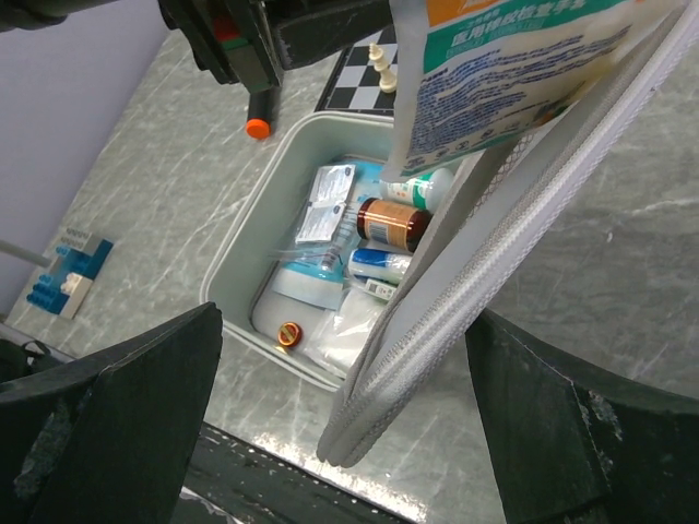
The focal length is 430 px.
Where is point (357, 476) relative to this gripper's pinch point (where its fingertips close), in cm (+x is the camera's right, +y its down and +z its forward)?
(0.5, 17.7, 23.5)

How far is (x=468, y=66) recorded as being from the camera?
4.56 inches

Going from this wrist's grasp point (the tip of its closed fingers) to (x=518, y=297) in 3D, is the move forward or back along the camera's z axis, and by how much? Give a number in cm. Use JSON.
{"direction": "forward", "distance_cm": 24.0}

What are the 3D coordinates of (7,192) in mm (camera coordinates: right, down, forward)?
(-594, -114, 717)

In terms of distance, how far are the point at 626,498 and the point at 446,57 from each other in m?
0.10

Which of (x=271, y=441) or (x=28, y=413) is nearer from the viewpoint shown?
(x=28, y=413)

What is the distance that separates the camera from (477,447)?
0.35 meters

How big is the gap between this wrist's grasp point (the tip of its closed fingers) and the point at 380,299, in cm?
25.6

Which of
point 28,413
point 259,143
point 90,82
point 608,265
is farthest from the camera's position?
point 90,82

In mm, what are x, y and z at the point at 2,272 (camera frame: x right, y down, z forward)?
(-609, 22, 727)

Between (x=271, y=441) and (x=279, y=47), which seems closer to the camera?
(x=279, y=47)

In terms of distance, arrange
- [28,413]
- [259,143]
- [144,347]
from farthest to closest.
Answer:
[259,143]
[144,347]
[28,413]

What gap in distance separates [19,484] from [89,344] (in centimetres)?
63.6

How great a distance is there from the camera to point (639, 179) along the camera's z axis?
0.39 meters

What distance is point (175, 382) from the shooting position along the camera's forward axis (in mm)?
111

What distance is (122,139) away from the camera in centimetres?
78.5

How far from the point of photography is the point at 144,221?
659 mm

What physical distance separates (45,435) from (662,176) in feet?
1.51

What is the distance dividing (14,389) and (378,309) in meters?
0.33

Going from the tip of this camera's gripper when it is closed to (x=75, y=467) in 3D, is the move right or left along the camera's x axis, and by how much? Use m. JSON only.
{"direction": "left", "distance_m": 0.043}

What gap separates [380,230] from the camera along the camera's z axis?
423mm

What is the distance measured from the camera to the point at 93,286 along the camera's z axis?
0.65 meters

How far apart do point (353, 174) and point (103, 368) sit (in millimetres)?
414

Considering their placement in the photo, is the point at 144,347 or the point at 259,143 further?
the point at 259,143

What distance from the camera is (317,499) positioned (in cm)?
38.9

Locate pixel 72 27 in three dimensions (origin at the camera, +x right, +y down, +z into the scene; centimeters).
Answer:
(-51.5, -41.9, 76.6)

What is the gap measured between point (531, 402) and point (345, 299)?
345 mm
